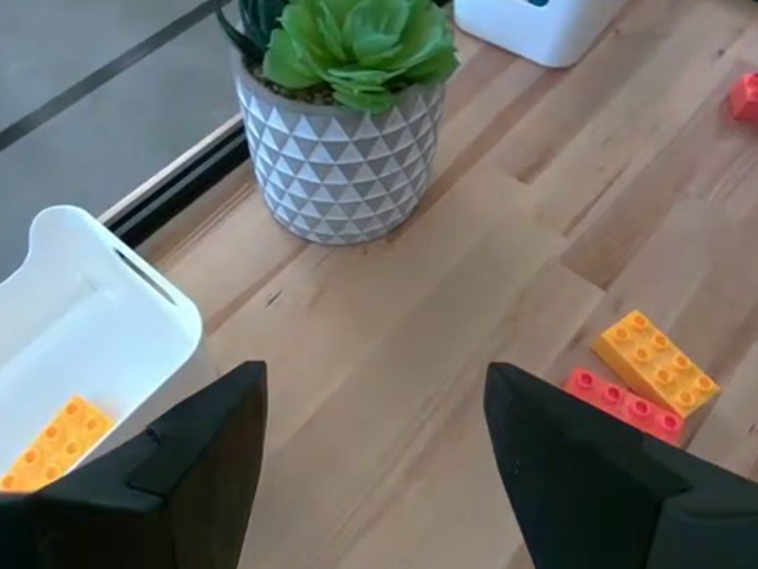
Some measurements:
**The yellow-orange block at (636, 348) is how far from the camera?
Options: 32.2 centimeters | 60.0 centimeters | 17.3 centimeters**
32.2 centimeters

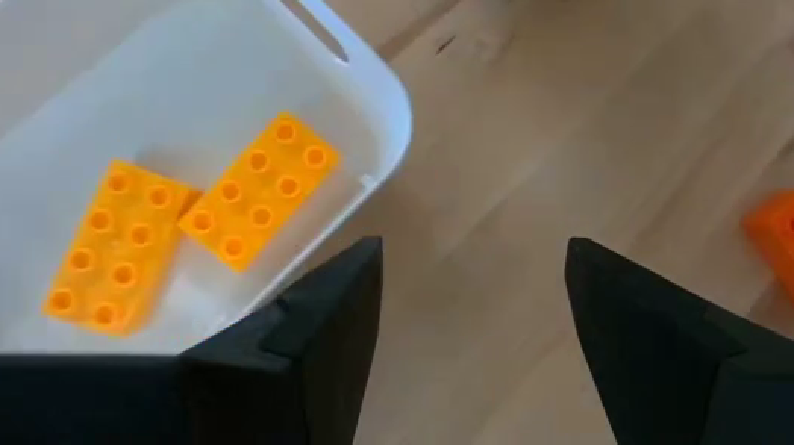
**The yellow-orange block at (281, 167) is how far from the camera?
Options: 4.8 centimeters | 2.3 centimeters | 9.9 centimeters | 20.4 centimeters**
20.4 centimeters

